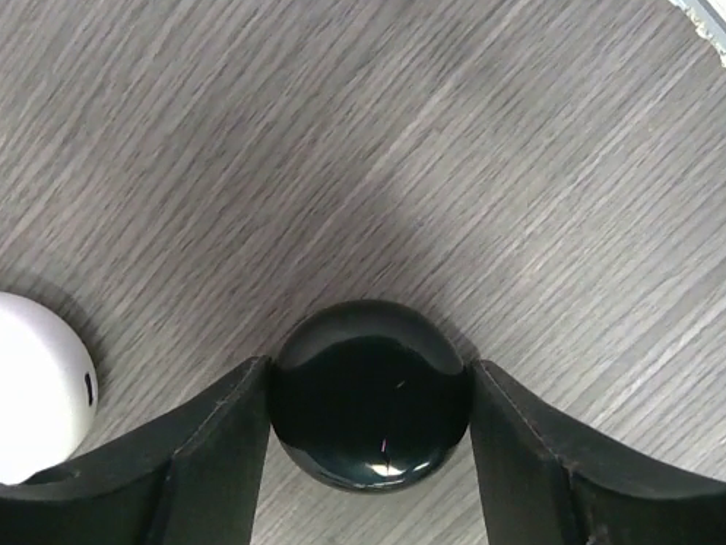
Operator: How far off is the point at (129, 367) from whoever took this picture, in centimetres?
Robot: 15.2 cm
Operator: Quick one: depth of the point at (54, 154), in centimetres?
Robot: 14.1 cm
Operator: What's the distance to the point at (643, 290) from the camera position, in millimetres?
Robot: 145 mm
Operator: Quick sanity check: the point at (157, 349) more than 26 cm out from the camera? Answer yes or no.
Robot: no
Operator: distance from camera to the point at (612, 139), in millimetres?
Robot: 138 mm
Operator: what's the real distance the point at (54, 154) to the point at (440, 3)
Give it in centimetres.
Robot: 9.8 cm
